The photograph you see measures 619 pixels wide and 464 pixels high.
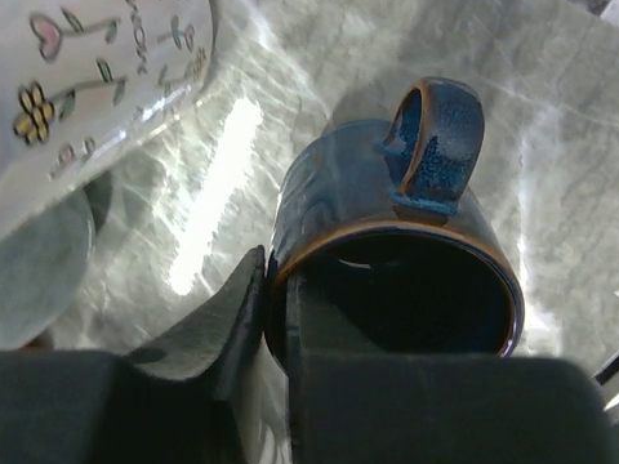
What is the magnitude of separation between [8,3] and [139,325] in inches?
7.75

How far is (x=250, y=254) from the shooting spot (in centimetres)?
13.8

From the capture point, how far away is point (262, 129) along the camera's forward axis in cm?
19.7

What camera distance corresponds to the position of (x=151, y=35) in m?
0.128

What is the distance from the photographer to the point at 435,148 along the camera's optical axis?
11.1 centimetres

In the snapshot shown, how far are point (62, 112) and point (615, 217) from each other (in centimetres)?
19.0

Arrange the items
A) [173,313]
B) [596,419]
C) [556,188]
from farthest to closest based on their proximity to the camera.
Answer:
[173,313], [556,188], [596,419]

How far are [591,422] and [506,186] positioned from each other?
0.563 feet

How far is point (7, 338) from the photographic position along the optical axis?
0.170 meters

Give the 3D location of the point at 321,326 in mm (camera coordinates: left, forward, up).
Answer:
(-2, 89, -16)

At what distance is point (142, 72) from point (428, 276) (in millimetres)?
106

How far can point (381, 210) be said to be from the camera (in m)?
0.116

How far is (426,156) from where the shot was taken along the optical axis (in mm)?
113

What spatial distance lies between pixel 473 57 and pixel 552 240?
0.258 ft

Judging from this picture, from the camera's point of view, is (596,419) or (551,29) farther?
(551,29)

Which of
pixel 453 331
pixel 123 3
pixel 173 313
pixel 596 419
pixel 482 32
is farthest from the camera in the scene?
pixel 173 313

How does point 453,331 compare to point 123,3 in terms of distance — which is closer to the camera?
point 123,3

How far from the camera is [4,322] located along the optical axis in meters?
0.166

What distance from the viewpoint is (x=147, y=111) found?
0.140 meters

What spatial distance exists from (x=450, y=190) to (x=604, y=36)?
3.83 inches

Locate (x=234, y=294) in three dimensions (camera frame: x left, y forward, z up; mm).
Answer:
(16, 106, -13)

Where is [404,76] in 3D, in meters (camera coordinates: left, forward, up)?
(-0.034, 0.180, 0.056)
